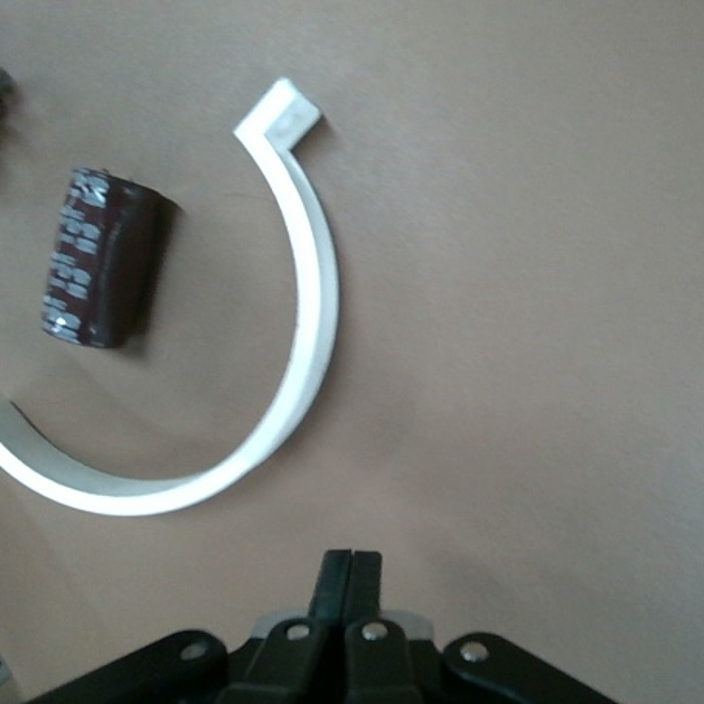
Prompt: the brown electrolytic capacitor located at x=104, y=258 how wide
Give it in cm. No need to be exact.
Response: 4 cm.

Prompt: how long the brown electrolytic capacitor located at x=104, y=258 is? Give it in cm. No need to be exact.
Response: 6 cm.

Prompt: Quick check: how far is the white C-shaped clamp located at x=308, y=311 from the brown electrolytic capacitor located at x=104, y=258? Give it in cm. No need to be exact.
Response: 8 cm.

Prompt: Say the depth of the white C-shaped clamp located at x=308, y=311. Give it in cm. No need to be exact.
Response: 20 cm.

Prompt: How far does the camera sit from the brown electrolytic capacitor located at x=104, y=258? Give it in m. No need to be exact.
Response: 0.21 m.

